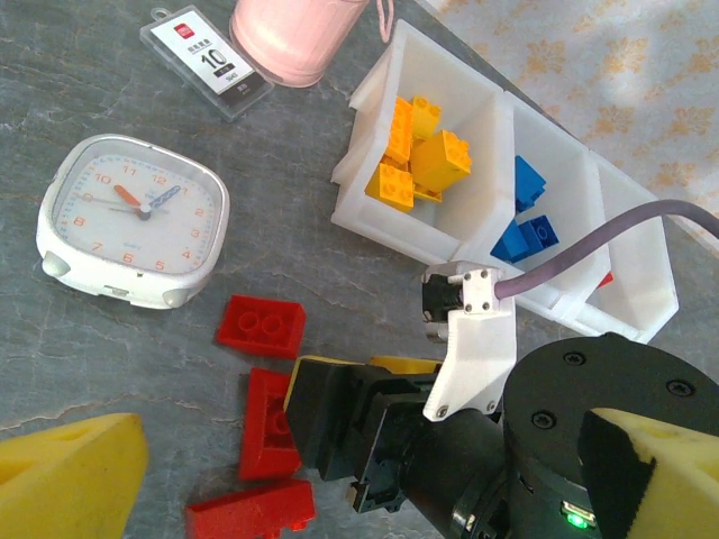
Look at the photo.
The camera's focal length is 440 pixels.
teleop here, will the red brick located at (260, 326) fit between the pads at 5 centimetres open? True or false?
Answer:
true
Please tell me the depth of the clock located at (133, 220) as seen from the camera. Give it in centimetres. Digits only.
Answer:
24.7
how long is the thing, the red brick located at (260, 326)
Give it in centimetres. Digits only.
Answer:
5.2
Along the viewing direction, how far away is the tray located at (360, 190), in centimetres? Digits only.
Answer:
31.8
